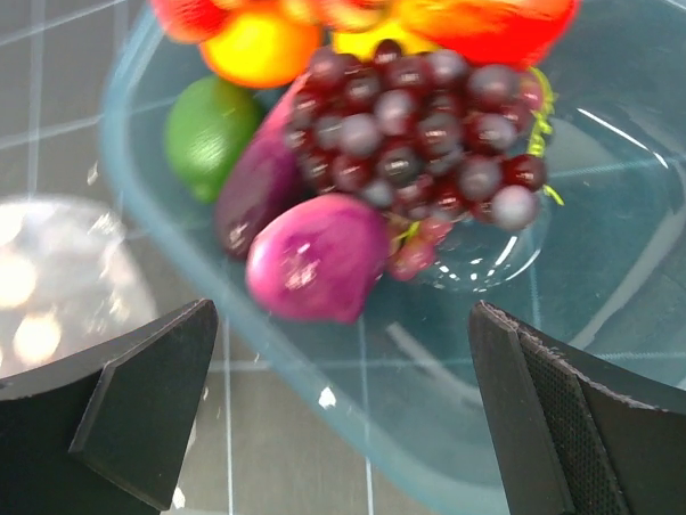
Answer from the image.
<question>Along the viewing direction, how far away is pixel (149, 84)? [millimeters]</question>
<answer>293 millimeters</answer>
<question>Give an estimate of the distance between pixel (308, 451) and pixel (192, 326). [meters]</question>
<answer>0.203 meters</answer>
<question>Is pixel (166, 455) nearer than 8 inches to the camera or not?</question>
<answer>Yes</answer>
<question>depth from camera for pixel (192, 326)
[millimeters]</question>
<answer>129 millimeters</answer>
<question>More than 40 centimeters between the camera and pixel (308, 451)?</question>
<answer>No</answer>
